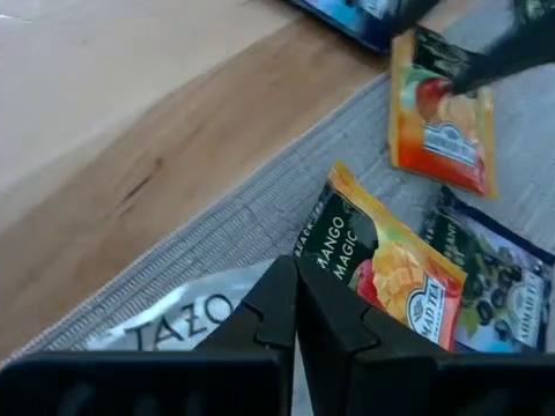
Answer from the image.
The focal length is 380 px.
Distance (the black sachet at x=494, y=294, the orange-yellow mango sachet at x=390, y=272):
6 cm
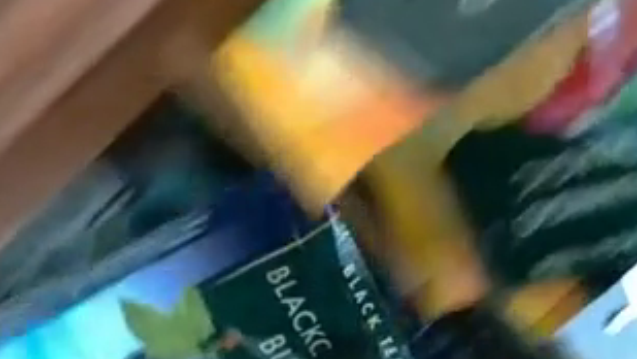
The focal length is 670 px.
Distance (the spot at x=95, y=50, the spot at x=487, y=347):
8 cm
